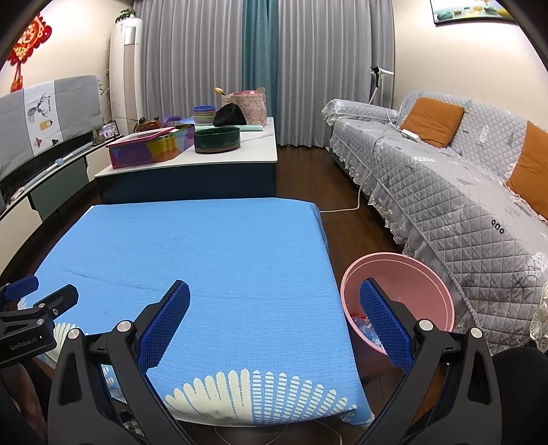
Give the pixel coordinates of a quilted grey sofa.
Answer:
(462,192)

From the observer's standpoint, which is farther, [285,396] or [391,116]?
[391,116]

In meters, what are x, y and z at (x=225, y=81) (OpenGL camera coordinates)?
(-0.513, 1.521, -1.828)

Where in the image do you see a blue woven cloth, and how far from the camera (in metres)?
[192, 250], 0.373 metres

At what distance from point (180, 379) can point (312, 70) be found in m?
2.47

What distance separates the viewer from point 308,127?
7.047 feet

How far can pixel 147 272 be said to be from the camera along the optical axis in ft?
1.04

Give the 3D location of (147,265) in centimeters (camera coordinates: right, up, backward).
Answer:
(-23.4, -7.5, -33.4)

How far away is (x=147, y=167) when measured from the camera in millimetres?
490

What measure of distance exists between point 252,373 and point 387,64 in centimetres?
284.2

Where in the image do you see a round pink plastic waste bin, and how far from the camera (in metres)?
(425, 274), 0.369 metres

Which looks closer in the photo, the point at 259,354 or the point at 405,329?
the point at 405,329

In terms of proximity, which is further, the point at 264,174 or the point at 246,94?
the point at 246,94

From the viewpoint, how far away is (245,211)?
485mm

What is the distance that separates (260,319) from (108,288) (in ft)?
0.91

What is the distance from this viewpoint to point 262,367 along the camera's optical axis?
204 mm

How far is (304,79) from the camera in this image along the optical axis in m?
1.83

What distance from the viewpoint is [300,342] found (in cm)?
23.4

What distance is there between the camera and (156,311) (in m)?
0.07

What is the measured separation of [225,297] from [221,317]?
0.04 meters
